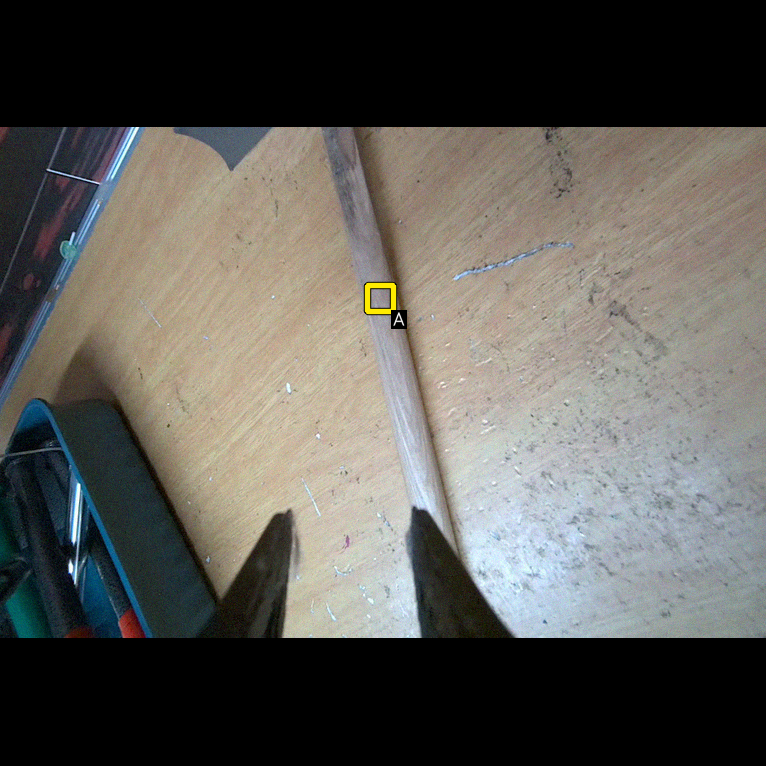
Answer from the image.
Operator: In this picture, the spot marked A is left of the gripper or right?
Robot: right
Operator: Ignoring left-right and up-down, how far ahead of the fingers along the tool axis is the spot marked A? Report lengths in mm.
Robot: 139 mm
